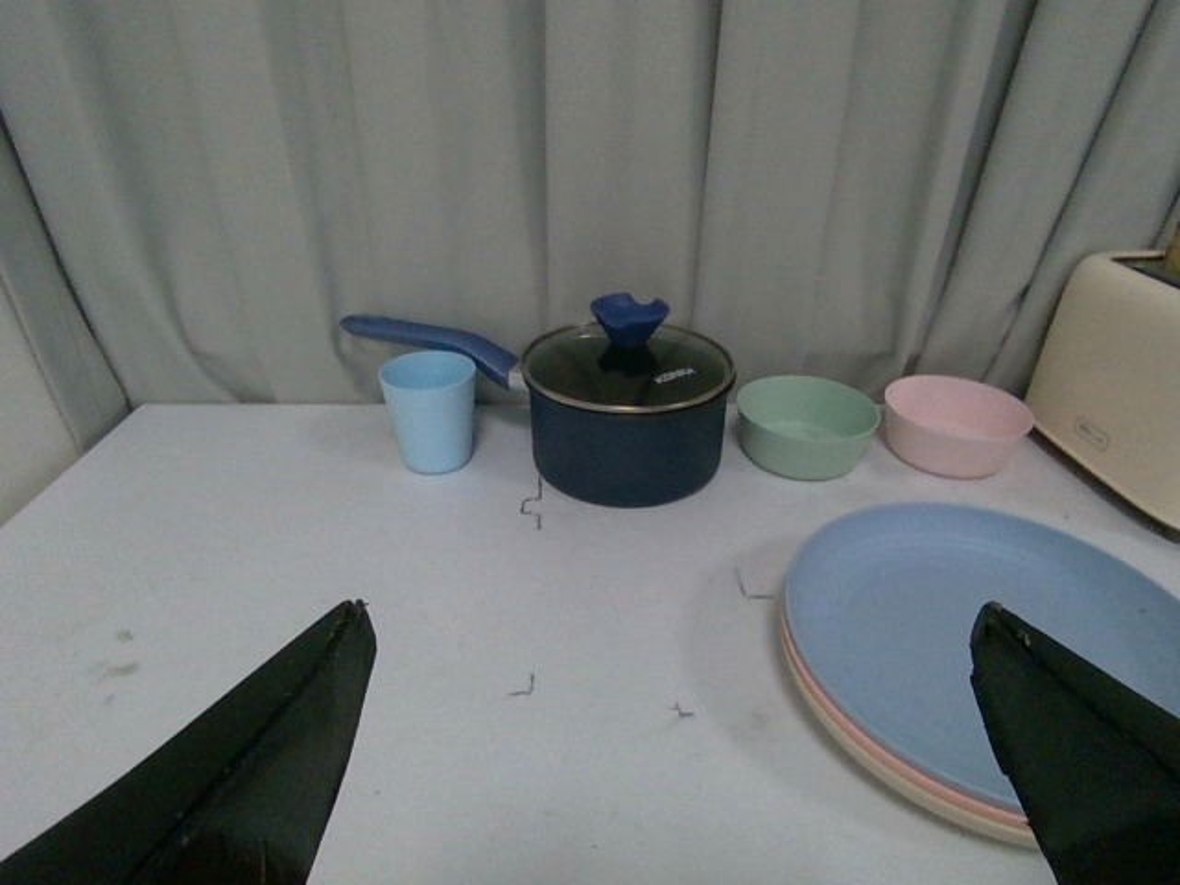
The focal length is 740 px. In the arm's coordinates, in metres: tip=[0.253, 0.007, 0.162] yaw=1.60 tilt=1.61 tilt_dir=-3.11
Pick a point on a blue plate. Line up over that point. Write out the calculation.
Blue plate: at (957, 618)
Where the gripper would land: below the image
Offset right in the image ≈ 0.223 m
Offset up in the image ≈ 0.269 m
Image right, in the arm's axes = (cos(yaw), sin(yaw)) = (cos(1.60), sin(1.60)) = (-0.029, 1.000)
Image up, in the arm's axes = (-sin(yaw), cos(yaw)) = (-1.000, -0.029)
Move = offset right · image right + offset up · image up = 0.223 · (-0.029, 1.000) + 0.269 · (-1.000, -0.029) = (-0.275, 0.215) m
New position = tip + move = (0.253, 0.007) + (-0.275, 0.215) = (-0.022, 0.222) m
Length of the move = √((-0.275)² + 0.215²) = 0.349 m
Lined up before the move (within 0.02 m)? 0.349 ≥ 0.02, so no
